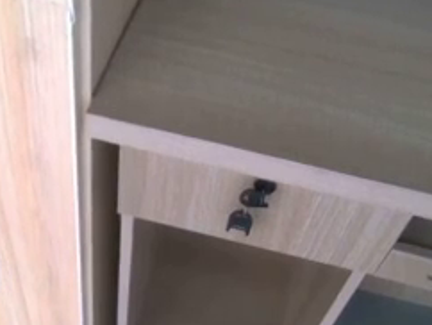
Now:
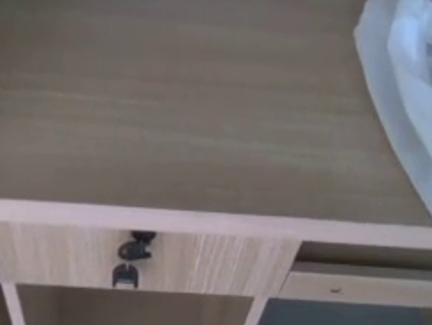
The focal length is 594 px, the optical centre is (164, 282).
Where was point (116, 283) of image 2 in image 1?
[230, 228]
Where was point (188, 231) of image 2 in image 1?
[307, 187]
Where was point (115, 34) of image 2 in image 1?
[267, 9]
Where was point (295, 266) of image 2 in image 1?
[398, 244]
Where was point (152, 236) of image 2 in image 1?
[273, 188]
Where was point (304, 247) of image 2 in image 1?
[412, 224]
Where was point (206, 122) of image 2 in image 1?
[340, 96]
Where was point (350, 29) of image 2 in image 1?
out of view
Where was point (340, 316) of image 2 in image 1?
out of view
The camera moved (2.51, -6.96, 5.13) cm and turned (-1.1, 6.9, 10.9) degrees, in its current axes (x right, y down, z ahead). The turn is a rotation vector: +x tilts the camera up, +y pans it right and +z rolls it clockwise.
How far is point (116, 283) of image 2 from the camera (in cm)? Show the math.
Match in image 1: (230, 228)
Lens distortion: small
Corrected for the turn = (230, 228) rotated by (1.1, -6.9, -10.9) degrees = (146, 212)
Parallax in y = 212 − 283 = -71 px
Pixels from centre = 212 − 282 = -70 px
Depth = (focal length × move down − pixels from centre × move ahead) ÷ parallax = (594 × (-6.96) − (-70) × 5.13) ÷ (-71) = (-4134.24 − (-359.1)) ÷ (-71) = -3775.14 ÷ (-71) = 53.2 cm
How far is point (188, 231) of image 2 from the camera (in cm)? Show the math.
Match in image 1: (307, 187)
Lens distortion: small
Corrected for the turn = (307, 187) rotated by (1.1, -6.9, -10.9) degrees = (213, 159)
Parallax in y = 159 − 231 = -72 px
Pixels from centre = 159 − 282 = -123 px
Depth = (focal length × move down − pixels from centre × move ahead) ÷ parallax = (594 × (-6.96) − (-123) × 5.13) ÷ (-72) = (-4134.24 − (-630.99)) ÷ (-72) = -3503.25 ÷ (-72) = 48.7 cm
